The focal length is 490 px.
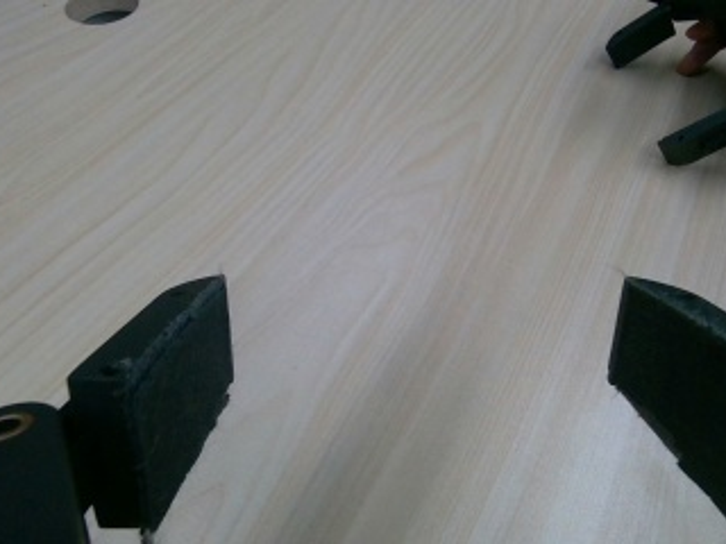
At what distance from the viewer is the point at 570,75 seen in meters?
0.330

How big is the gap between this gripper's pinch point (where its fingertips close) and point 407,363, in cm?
10.7

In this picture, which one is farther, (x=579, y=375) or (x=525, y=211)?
(x=525, y=211)

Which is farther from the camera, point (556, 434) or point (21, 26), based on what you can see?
point (21, 26)

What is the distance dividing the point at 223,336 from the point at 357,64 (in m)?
0.279

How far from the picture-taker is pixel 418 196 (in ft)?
0.876

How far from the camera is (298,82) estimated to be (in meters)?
0.315

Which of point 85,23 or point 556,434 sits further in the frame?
point 85,23

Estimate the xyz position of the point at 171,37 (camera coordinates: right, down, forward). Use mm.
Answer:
(-129, -159, 336)

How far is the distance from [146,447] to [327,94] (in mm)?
277

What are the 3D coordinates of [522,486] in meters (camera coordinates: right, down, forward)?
(0.063, 0.084, 0.190)

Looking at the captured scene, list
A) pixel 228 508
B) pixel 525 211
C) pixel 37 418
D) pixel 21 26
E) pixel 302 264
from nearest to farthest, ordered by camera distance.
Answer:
1. pixel 37 418
2. pixel 228 508
3. pixel 302 264
4. pixel 525 211
5. pixel 21 26

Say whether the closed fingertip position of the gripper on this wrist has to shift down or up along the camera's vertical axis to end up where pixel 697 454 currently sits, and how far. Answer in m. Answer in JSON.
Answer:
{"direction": "down", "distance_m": 0.021}

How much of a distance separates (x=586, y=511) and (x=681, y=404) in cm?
13.3

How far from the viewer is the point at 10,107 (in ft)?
0.963

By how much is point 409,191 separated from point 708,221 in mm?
167

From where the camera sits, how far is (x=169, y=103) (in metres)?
0.300

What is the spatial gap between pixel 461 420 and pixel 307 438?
6.3 cm

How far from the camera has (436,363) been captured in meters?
0.215

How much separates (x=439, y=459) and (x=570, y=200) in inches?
6.33

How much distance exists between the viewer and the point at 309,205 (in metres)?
0.260

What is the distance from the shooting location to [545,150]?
290 millimetres

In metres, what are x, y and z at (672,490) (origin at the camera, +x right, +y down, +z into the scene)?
(0.123, 0.087, 0.190)

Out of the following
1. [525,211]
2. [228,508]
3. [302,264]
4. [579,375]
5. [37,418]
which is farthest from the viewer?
[525,211]

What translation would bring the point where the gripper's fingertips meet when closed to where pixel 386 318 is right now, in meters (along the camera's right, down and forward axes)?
(-0.002, 0.014, 0.113)

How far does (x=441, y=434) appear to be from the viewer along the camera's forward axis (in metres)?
0.200

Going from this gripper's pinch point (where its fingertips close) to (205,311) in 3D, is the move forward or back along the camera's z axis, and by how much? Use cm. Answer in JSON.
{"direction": "back", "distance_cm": 2.7}
